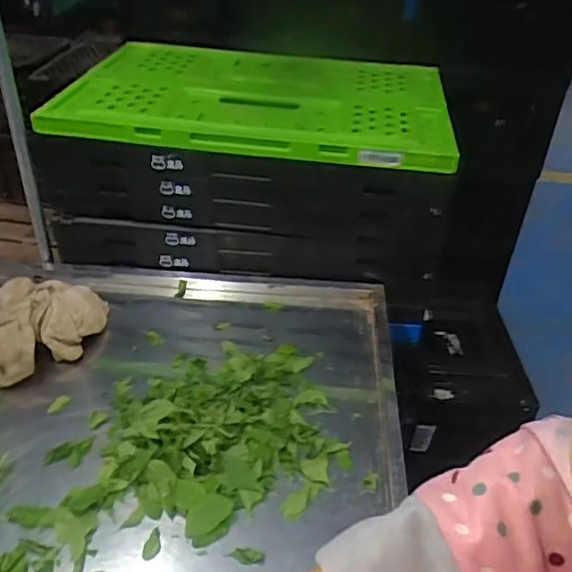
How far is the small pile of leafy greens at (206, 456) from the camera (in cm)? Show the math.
Endpoints: (70, 494), (327, 407)
Actual span ≈ 32.1 cm
Apparent span = √((327 - 70)² + (494 - 407)²) = 271 px
Focal length ≈ 590 px
Distance from the camera = focal length · actual span / apparent span = 590 · 32.1 / 271 = 69.9 cm
